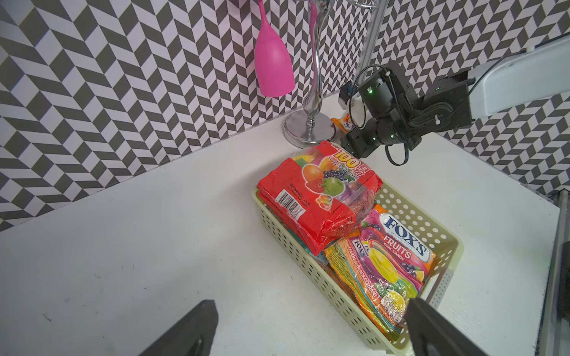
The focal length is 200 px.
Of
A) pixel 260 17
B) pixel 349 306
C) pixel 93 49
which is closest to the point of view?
pixel 349 306

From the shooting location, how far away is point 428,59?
0.650 meters

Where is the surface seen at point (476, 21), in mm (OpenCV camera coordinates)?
(471, -423, 535)

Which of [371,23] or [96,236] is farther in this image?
[371,23]

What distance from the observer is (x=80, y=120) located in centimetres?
32.5

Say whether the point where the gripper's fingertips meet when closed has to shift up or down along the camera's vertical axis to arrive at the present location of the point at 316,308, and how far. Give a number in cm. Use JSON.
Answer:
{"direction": "down", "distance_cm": 12.5}

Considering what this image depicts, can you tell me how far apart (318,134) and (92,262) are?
0.519 metres

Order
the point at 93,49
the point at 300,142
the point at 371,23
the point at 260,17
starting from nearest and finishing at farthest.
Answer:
the point at 93,49
the point at 260,17
the point at 300,142
the point at 371,23

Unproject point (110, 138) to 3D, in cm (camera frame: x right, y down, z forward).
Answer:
(-34.8, -8.6, 36.6)

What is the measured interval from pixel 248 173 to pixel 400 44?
2.215 ft

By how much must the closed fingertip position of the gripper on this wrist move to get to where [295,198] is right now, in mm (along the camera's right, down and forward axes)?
(-6, -36, 205)

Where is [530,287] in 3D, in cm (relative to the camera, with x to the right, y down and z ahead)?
(43.1, 17.2, 37.0)

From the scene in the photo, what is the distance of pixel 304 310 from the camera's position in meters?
0.309

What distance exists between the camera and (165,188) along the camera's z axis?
1.379 ft

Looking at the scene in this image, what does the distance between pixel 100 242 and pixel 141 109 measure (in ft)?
0.759

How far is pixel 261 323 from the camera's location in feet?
0.961

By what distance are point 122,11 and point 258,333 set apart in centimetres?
47.5

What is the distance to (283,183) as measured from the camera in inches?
12.39

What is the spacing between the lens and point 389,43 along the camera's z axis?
714 millimetres

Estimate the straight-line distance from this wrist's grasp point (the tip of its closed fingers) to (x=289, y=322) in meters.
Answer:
0.245

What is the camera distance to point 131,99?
35.4cm

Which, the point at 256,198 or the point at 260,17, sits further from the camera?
the point at 260,17

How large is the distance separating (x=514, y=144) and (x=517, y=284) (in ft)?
1.338

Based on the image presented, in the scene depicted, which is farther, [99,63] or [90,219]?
[90,219]

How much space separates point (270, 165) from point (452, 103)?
36.0 cm

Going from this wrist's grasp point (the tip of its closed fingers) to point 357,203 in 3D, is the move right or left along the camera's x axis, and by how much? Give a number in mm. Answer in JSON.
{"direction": "right", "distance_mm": 87}

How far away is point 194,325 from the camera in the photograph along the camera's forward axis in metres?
0.077
